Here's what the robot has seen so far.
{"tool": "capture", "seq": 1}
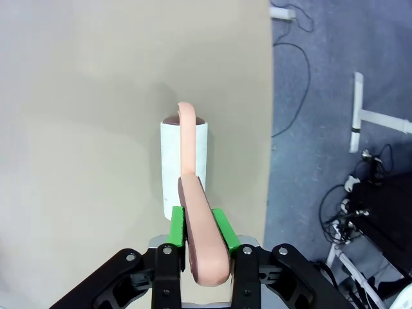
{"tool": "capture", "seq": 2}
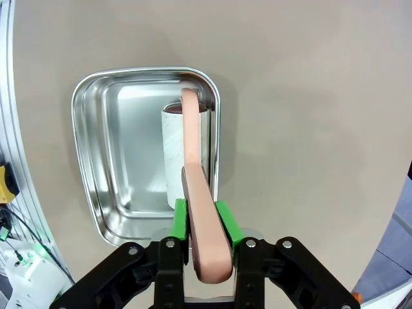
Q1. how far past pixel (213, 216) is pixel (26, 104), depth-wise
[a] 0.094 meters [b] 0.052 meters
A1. [a] 0.094 meters

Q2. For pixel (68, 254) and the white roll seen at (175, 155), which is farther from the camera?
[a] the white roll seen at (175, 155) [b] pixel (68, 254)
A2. [b] pixel (68, 254)

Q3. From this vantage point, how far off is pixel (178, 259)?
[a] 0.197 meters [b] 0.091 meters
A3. [b] 0.091 meters

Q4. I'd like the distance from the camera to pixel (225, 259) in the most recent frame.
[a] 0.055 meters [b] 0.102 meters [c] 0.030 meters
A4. [b] 0.102 meters

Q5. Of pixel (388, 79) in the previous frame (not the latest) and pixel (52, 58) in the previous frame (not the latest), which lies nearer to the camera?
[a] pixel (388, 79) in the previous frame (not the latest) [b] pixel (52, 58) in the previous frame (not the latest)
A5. [b] pixel (52, 58) in the previous frame (not the latest)

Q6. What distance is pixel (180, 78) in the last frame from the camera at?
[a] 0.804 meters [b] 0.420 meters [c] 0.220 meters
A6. [c] 0.220 meters

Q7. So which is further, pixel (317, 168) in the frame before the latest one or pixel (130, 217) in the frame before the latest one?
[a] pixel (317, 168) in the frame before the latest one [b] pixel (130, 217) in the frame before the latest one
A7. [a] pixel (317, 168) in the frame before the latest one

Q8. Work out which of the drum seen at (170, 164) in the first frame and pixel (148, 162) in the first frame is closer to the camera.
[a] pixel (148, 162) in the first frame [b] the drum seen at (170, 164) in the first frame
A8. [b] the drum seen at (170, 164) in the first frame

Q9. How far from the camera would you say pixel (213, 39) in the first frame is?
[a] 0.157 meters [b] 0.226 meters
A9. [b] 0.226 meters

